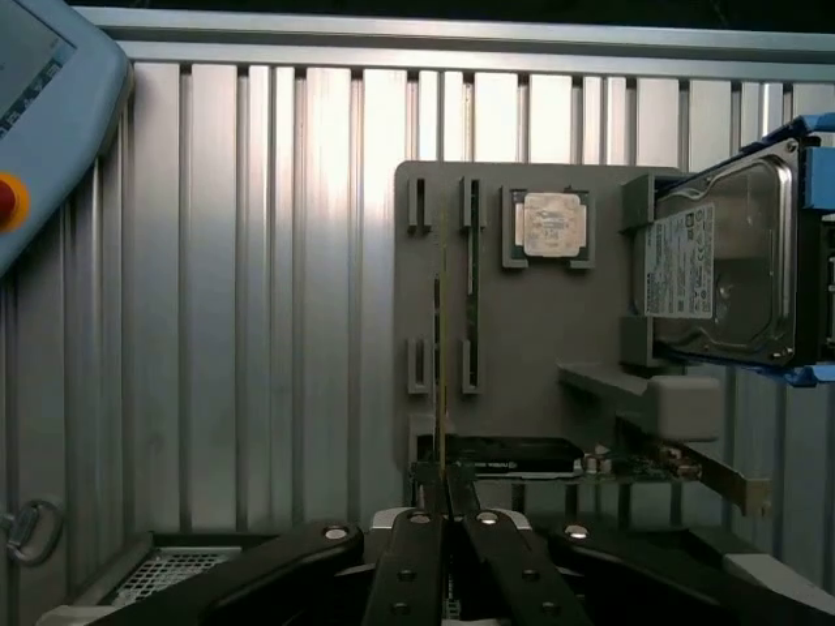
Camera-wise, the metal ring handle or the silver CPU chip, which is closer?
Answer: the silver CPU chip
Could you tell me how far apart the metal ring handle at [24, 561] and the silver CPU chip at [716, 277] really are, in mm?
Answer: 475 mm or so.
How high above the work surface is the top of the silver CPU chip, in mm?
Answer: It reaches 152 mm.
